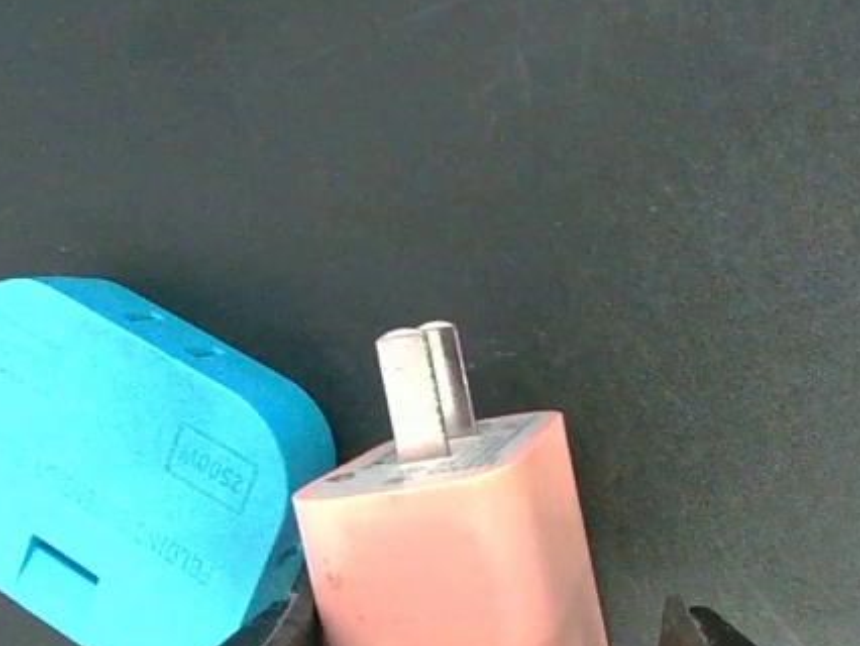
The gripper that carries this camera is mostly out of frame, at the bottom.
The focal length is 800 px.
To line the gripper up with the pale two-prong adapter seen at (x=447, y=540) in its own frame, it must move 1.9 cm up.
For the fingers to line up with the pale two-prong adapter seen at (x=447, y=540), the hand should shift 0.4 cm to the left.
